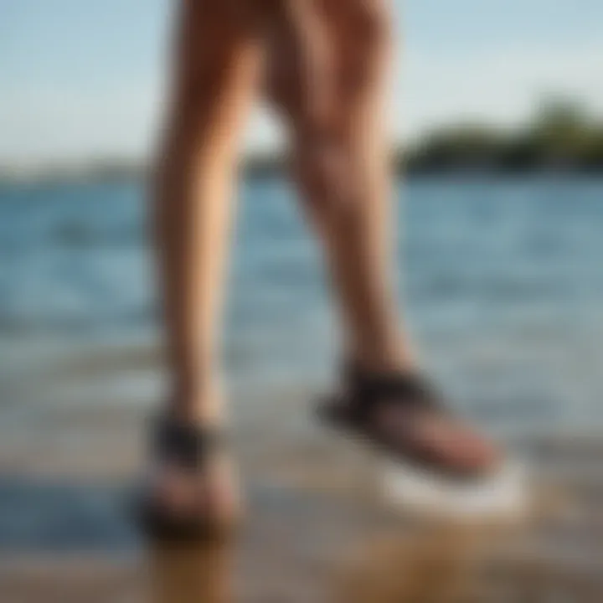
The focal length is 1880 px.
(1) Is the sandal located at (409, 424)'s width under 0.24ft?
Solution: no
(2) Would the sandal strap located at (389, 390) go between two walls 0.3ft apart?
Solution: yes
